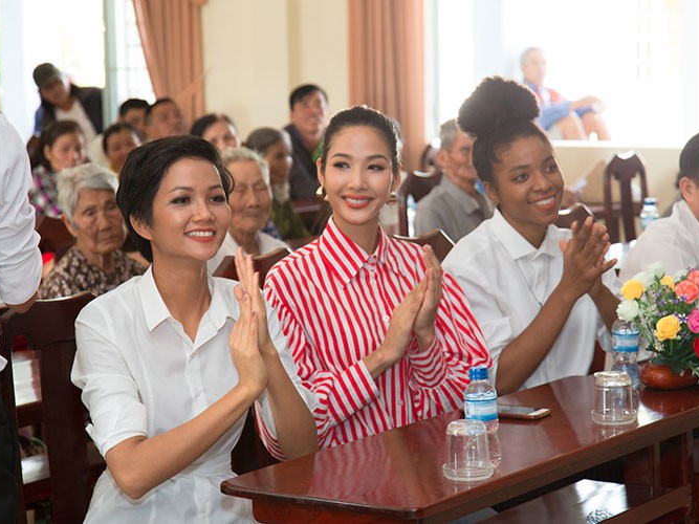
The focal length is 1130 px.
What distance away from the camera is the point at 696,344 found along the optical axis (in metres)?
2.33

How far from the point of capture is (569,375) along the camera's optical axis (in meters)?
2.72

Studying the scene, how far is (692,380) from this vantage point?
7.79 feet

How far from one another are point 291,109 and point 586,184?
1913 millimetres

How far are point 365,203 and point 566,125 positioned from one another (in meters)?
5.68

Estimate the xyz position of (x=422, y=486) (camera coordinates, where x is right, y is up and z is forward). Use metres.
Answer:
(0.11, -0.34, 1.72)

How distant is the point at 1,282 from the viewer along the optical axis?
207 centimetres

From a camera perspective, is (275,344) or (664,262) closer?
(275,344)

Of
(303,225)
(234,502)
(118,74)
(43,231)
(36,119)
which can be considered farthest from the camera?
(118,74)

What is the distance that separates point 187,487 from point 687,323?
3.58 ft

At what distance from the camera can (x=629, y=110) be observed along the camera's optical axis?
8.20 m

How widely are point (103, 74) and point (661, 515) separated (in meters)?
8.75

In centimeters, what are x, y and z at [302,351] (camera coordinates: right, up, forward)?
(-10, -18, 231)

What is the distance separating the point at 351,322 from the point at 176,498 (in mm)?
534

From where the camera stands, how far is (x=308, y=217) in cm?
548

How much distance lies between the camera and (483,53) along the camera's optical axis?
827 cm

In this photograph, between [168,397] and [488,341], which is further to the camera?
[488,341]

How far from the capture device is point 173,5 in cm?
905

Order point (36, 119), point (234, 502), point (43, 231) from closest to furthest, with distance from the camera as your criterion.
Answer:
point (234, 502)
point (43, 231)
point (36, 119)

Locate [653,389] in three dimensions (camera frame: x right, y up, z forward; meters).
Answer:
(0.65, -0.27, 2.39)

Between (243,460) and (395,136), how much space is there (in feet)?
2.57

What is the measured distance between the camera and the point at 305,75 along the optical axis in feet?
28.5

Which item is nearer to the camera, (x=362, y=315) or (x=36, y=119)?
(x=362, y=315)
